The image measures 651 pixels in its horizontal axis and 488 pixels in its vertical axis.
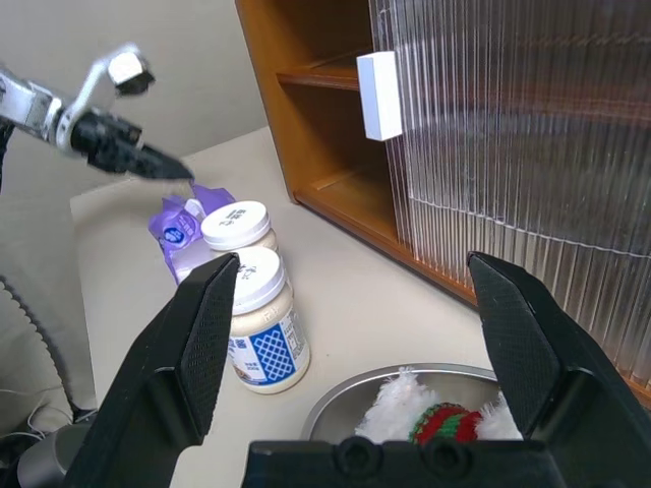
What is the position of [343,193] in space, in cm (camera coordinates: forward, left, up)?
(47.5, -2.7, 5.8)

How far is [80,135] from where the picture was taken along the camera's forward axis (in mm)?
416

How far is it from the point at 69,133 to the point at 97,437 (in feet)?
1.46

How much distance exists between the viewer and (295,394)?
0.28 meters

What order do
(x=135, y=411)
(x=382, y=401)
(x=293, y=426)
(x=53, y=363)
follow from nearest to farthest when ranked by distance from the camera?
(x=135, y=411), (x=382, y=401), (x=293, y=426), (x=53, y=363)

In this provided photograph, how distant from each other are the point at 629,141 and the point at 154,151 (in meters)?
0.41

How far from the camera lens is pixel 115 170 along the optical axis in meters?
0.43

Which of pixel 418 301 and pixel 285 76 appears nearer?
pixel 418 301

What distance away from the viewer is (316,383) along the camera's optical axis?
0.29 metres

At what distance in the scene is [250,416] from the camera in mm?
274

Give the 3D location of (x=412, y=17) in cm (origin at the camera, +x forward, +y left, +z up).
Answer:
(23.4, -5.4, 13.2)

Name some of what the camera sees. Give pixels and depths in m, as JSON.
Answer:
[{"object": "toy", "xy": [448, 412], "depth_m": 0.184}, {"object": "steel bowl", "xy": [356, 402], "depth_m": 0.234}]

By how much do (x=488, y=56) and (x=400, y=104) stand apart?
0.07 metres

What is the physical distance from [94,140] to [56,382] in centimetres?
99.3

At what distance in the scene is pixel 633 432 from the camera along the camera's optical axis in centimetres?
6.0

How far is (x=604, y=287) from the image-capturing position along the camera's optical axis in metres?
0.21

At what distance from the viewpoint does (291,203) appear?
20.47 inches

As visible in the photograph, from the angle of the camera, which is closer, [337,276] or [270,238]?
[270,238]
